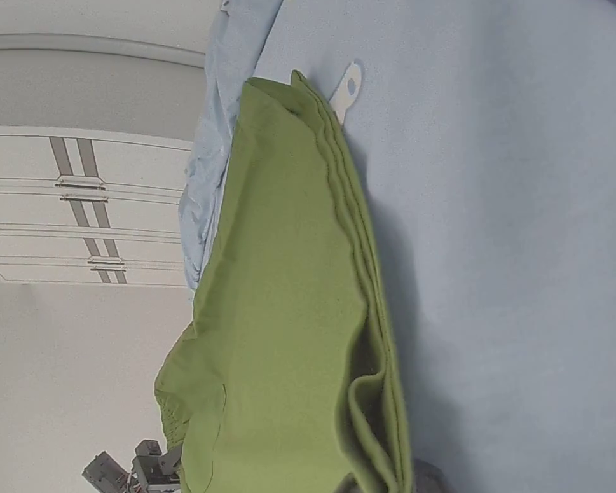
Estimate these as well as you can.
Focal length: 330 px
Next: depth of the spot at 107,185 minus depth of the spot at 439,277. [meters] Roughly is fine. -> I'd say 1.42 m.
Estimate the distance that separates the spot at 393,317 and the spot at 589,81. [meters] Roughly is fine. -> Straight line: 0.08 m.
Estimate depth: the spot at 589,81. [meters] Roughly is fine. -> I'd say 0.05 m.
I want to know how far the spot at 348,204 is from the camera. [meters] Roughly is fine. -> It's about 0.12 m away.
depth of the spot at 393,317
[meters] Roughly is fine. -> 0.10 m.
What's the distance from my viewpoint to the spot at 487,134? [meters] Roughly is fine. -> About 0.07 m from the camera.
